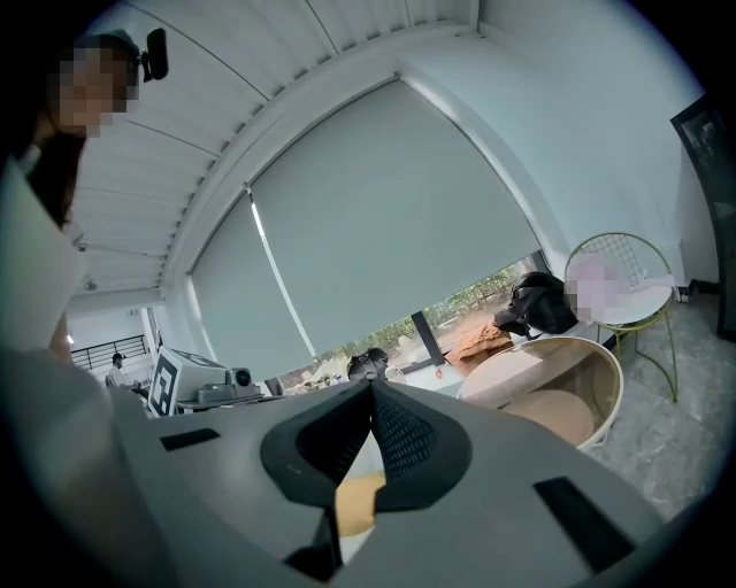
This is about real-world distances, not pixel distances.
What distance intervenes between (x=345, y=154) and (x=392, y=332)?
59.08 inches

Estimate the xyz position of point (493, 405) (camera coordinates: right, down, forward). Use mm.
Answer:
(614, 559, 673)

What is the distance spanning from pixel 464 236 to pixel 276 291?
1432 mm

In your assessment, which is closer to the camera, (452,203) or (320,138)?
(452,203)

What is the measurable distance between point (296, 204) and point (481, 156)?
1375 mm

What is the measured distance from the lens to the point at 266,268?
1.353m

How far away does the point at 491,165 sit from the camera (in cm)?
81.3

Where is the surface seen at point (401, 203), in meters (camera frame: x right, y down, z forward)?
(0.189, -0.569, 0.996)

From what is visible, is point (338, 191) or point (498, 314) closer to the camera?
point (498, 314)

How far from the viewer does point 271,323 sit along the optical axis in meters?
1.384

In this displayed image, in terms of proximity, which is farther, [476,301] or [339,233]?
[476,301]

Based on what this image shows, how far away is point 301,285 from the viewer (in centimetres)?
125.1

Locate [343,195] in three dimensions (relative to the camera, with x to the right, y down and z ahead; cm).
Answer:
(-19.7, -69.1, 109.7)

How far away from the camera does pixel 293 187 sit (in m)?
1.209

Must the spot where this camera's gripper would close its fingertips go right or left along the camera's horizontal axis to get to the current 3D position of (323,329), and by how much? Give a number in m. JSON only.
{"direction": "left", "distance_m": 0.344}

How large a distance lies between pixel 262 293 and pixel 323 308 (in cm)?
65.7

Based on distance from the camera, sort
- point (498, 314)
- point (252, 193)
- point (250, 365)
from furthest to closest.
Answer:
1. point (250, 365)
2. point (252, 193)
3. point (498, 314)

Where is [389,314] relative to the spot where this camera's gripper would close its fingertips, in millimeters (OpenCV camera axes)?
(118, 68, 968)

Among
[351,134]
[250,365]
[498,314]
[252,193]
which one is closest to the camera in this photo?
[498,314]

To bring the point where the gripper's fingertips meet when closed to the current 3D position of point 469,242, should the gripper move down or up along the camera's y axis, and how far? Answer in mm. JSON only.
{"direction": "up", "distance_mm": 357}

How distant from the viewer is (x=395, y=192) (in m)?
1.001

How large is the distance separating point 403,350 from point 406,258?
34.20 inches

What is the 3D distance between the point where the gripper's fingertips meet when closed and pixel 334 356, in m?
1.747

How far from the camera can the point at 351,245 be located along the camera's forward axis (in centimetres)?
111.0

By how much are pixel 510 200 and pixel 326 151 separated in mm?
1357

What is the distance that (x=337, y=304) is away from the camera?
1175 millimetres

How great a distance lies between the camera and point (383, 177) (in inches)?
39.77
